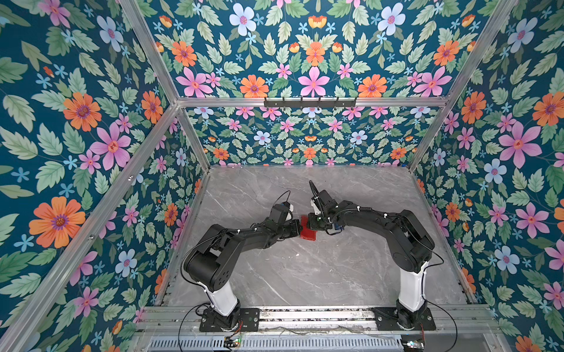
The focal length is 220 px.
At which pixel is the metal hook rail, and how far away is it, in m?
(283, 103), 0.941 m
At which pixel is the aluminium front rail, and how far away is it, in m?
(473, 320), 0.768 m
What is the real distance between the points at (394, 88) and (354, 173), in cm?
46.4
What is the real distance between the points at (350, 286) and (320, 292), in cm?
12.0
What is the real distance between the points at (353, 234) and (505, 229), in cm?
51.7
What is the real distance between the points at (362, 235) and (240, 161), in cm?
78.0
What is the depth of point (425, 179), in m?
1.148
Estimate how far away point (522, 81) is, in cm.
65.2
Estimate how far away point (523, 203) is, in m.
0.659
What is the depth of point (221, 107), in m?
0.985
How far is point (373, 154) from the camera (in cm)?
120.7
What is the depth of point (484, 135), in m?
0.788
